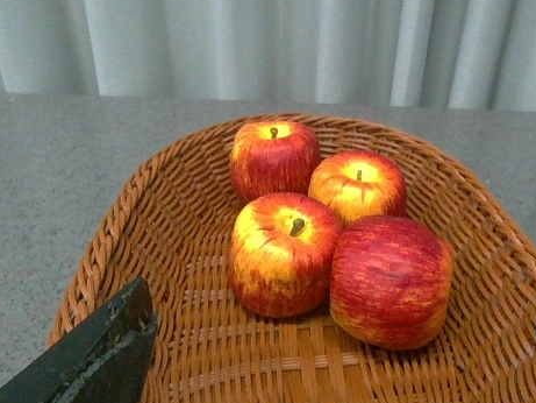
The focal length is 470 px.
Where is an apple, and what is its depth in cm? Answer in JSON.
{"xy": [393, 266], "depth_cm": 22.5}
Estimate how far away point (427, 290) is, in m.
0.224
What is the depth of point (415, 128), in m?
0.571
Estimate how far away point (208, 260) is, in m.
0.321
